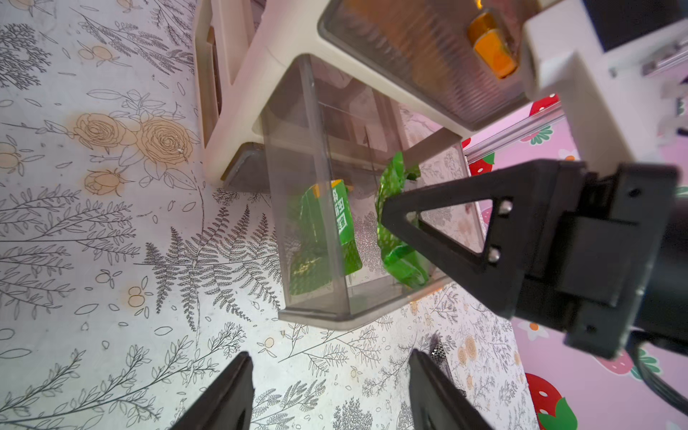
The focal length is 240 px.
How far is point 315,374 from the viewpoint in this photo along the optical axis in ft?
0.764

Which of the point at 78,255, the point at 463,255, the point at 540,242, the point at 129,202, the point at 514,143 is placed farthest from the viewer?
the point at 514,143

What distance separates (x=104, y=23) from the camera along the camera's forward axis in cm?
20.2

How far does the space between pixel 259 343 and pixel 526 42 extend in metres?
0.252

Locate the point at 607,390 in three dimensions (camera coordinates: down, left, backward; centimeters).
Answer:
(33.4, -58.4, -51.3)

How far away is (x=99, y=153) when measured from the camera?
177 mm

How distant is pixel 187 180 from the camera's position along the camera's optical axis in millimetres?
209

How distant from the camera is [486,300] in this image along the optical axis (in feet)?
0.341

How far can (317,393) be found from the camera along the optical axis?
0.744ft

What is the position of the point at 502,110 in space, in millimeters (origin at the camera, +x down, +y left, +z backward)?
(-85, -134, -192)

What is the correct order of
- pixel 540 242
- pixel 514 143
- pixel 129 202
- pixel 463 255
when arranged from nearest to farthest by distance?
pixel 540 242, pixel 463 255, pixel 129 202, pixel 514 143

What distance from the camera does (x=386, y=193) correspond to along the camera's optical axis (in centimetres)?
15.2

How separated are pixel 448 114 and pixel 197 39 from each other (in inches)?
8.73

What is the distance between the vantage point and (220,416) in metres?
0.072

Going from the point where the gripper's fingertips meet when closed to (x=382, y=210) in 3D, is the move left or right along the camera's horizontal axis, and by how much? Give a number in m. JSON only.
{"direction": "right", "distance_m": 0.028}

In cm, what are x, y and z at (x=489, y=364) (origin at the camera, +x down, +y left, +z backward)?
(25.8, -30.2, -46.9)

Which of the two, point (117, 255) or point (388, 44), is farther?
point (117, 255)

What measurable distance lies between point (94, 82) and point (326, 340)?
289mm

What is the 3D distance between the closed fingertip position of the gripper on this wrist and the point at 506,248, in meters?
0.080

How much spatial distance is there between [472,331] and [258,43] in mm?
535

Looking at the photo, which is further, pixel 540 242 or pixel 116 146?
pixel 116 146

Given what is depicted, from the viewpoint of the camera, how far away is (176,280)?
18.5 cm

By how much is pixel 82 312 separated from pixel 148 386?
2.34 inches

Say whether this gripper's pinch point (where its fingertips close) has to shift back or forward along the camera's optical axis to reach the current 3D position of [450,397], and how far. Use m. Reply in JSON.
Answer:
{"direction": "back", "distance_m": 0.031}

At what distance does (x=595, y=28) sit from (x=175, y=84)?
287 mm

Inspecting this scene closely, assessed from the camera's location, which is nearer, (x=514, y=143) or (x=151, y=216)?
(x=151, y=216)

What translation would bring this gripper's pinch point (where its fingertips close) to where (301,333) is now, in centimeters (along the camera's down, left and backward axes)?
(5.1, 3.3, -14.2)
